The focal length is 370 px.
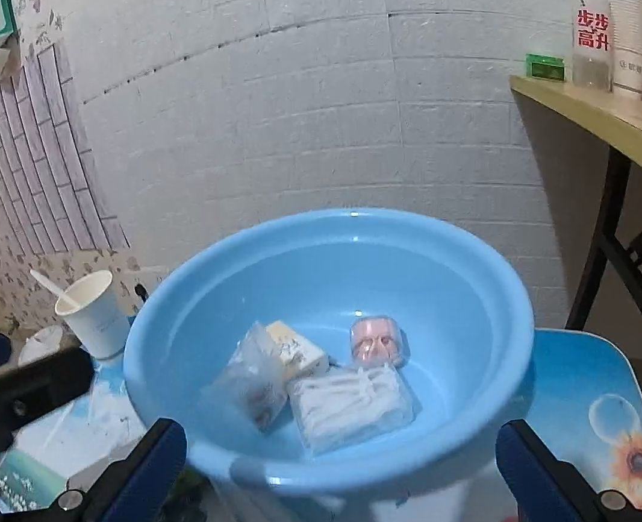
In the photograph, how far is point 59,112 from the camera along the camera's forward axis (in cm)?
69.6

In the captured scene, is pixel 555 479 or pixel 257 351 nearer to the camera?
pixel 555 479

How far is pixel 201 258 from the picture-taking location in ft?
0.96

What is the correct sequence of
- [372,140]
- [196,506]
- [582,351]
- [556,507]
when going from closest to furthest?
[556,507] → [196,506] → [582,351] → [372,140]

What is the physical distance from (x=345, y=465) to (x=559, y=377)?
220 millimetres

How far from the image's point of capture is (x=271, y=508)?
7.13 inches

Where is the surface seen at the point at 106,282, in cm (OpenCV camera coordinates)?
(-22.1, 1.5, 33.3)

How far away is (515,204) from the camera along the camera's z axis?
61.2 centimetres

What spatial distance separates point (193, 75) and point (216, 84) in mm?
55

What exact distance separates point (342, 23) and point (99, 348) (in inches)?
22.57

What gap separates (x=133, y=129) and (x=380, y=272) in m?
0.67

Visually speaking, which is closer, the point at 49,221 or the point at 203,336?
the point at 203,336

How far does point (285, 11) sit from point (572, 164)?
22.08 inches

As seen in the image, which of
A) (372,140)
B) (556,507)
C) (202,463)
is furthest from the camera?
(372,140)

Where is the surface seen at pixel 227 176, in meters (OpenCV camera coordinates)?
(-0.189, -0.173, 0.719)

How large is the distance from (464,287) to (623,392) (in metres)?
0.17

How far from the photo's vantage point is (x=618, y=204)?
0.44 meters

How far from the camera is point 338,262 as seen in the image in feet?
1.07

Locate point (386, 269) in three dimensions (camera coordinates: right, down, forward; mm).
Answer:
(56, 7, 313)

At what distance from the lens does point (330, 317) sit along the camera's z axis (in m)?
0.33

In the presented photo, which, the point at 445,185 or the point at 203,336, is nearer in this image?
the point at 203,336

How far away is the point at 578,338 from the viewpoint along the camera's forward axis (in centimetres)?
27.1

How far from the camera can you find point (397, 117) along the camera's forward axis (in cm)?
58.7
